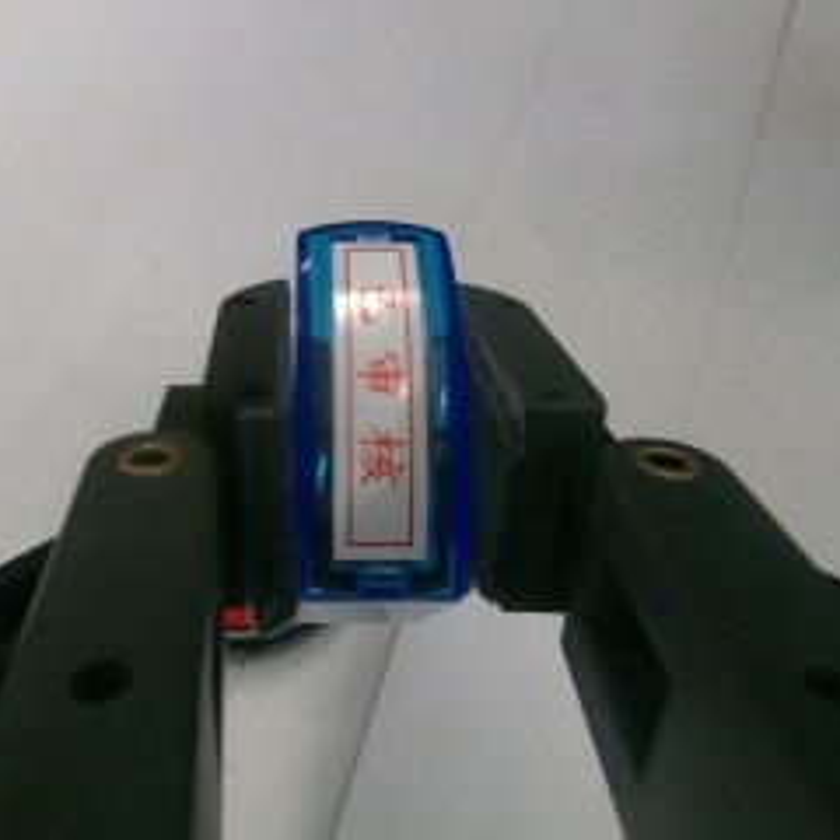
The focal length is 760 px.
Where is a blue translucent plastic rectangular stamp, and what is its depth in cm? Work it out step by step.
Location: (379, 327)
Edges: (383, 222), (383, 617)
Apparent span = 617 - 222 = 395 px
Physical span ≈ 5.5 cm
Distance = focal length × physical span / apparent span = 760 × 5.5 / 395 = 10.6 cm
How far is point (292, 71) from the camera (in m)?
0.311
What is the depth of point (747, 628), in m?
0.058
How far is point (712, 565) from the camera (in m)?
0.064
